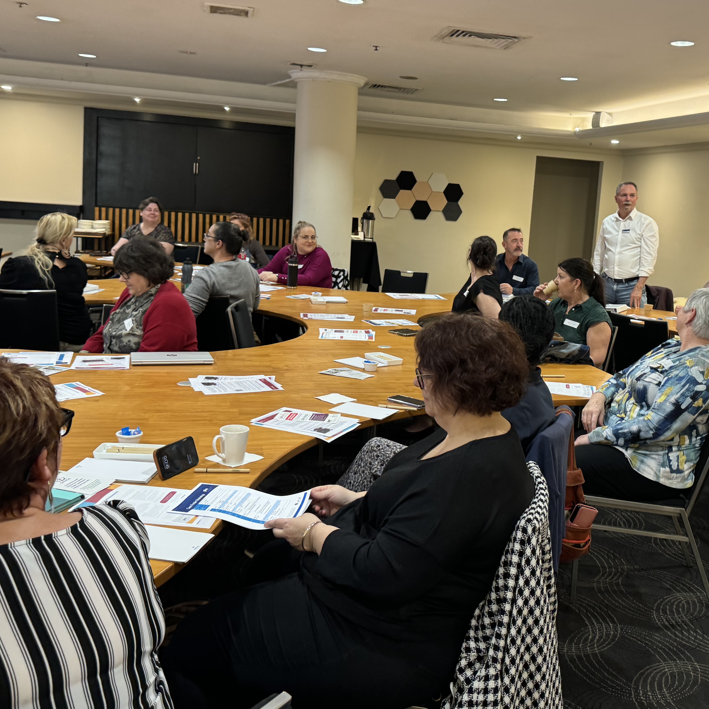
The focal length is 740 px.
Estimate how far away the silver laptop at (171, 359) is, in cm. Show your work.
Edge pixels: (130, 358), (212, 358)
Physical span across the line of sight ~ 38.5 cm
Span in the image = 212 - 130 = 82 px
Distance from the camera = focal length * physical span / span in the image = 740 * 38.5 / 82 = 347.4 cm
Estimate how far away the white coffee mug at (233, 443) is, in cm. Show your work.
Edge pixels: (230, 424), (230, 467)
Physical span across the line of sight ~ 12.8 cm
Span in the image = 467 - 424 = 43 px
Distance from the camera = focal length * physical span / span in the image = 740 * 12.8 / 43 = 220.3 cm
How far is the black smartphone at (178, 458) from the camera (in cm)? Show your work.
Edge pixels: (156, 465), (196, 449)
Physical span across the line of sight ~ 12.8 cm
Span in the image = sqrt((196 - 156)**2 + (465 - 449)**2) = 43 px
Distance from the camera = focal length * physical span / span in the image = 740 * 12.8 / 43 = 220.3 cm
